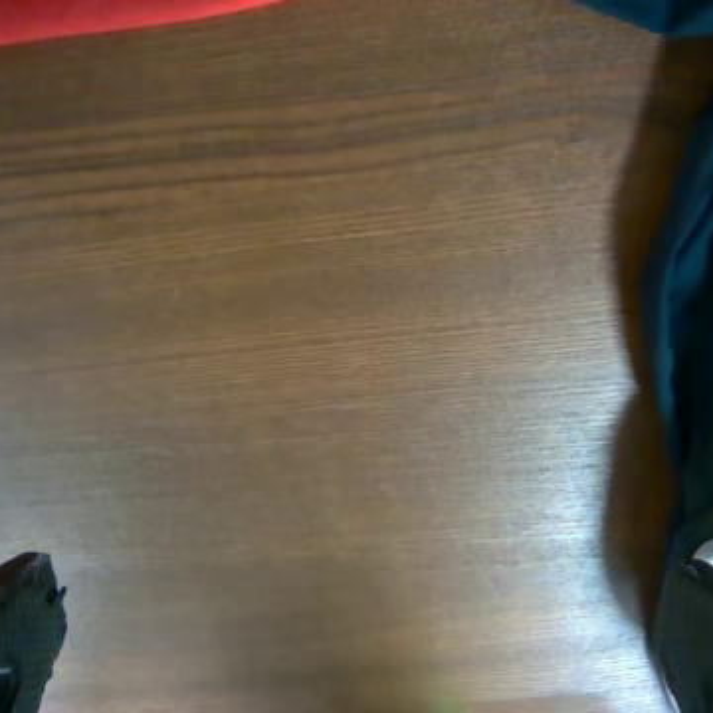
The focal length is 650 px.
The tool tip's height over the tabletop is 20.0 cm.
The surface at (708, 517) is 4.0 cm above the tabletop.
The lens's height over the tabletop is 28.2 cm.
